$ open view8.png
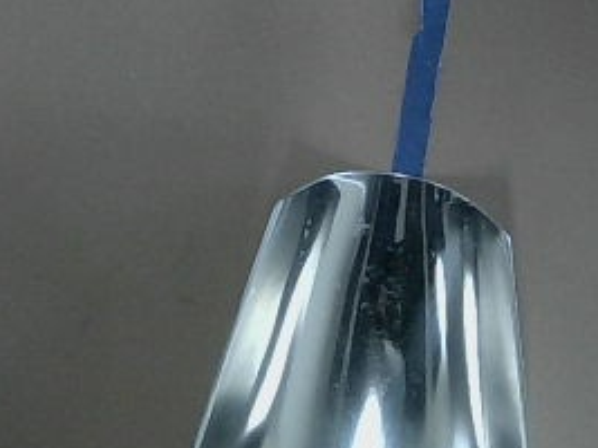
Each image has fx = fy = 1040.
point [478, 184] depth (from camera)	12.6 inches
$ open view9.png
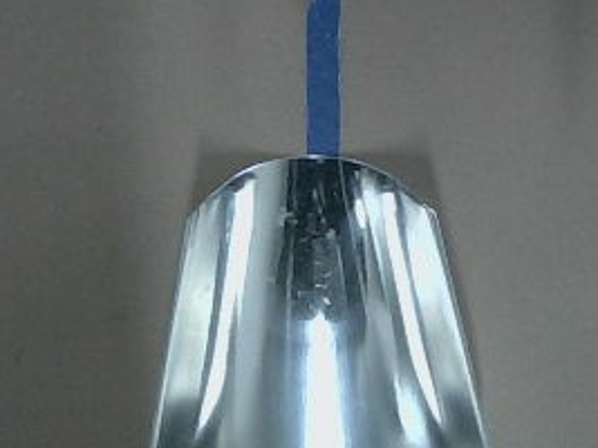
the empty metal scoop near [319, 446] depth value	11.7 inches
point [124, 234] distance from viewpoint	12.4 inches
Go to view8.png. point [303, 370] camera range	11.8 inches
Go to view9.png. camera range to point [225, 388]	11.7 inches
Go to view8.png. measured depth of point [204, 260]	12.9 inches
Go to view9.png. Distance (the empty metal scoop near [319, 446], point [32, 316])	3.8 inches
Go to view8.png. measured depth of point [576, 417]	12.7 inches
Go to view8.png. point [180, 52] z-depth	12.8 inches
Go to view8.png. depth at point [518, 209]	12.6 inches
